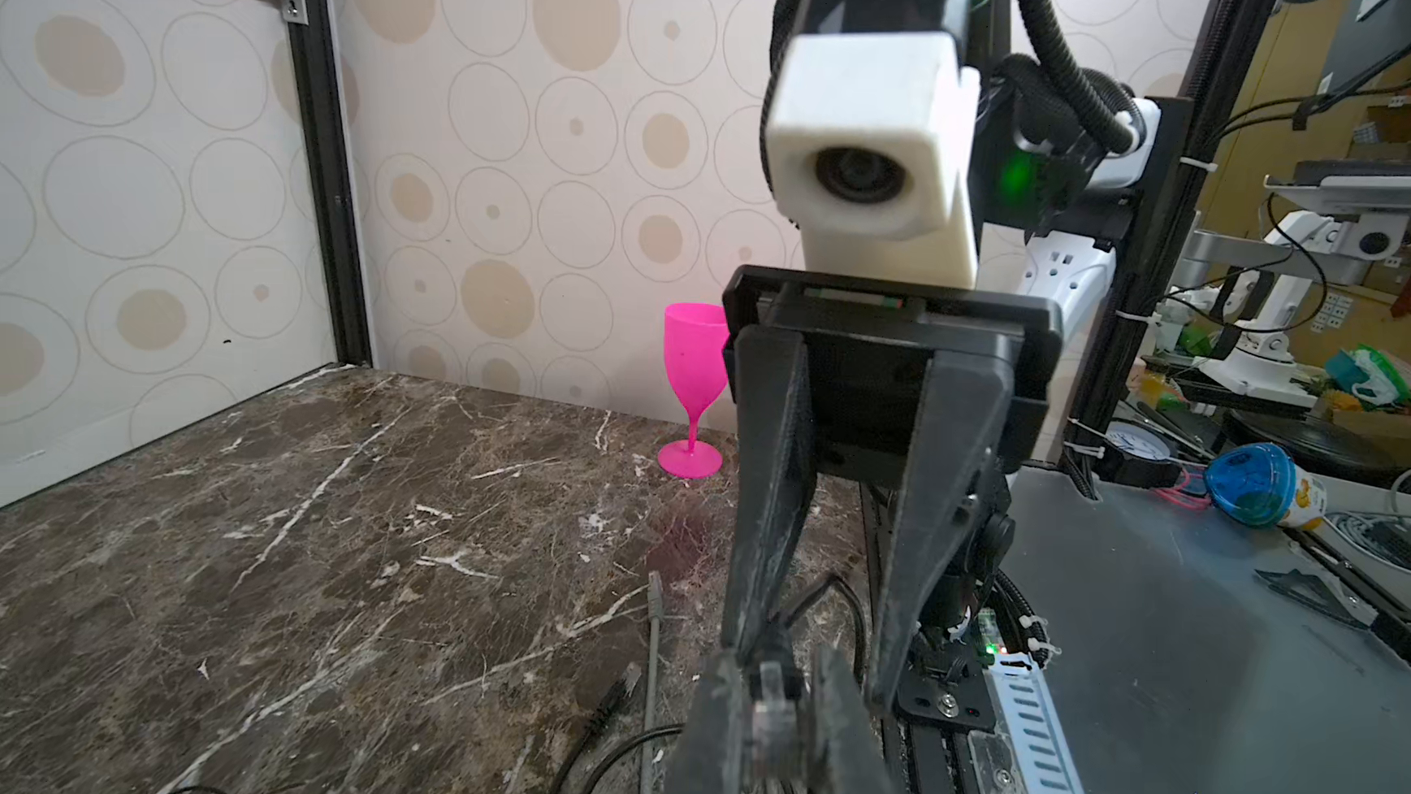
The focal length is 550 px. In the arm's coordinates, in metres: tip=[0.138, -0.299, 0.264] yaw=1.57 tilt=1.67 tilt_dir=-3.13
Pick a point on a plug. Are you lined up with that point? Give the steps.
Plug: pixel (773, 703)
Where the gripper would land, going straight down: (767, 683)
Gap right in the image ~ 0.001 m
Gap up in the image ~ -0.007 m
Image right, in the arm's axes = (cos(yaw), sin(yaw)) = (cos(1.57), sin(1.57)) = (0.001, 1.000)
Image up, in the arm's axes = (-sin(yaw), cos(yaw)) = (-1.000, 0.001)
Move = gap right * image right + gap up * image up = 0.001 * (0.001, 1.000) + (-0.007) * (-1.000, 0.001) = (0.007, 0.001) m
New position = tip + move = (0.138, -0.299) + (0.007, 0.001) = (0.145, -0.298) m
Length of the move = sqrt(0.007**2 + 0.001**2) = 0.007 m
Lined up (within 0.02 m)? 0.007 < 0.02, so yes
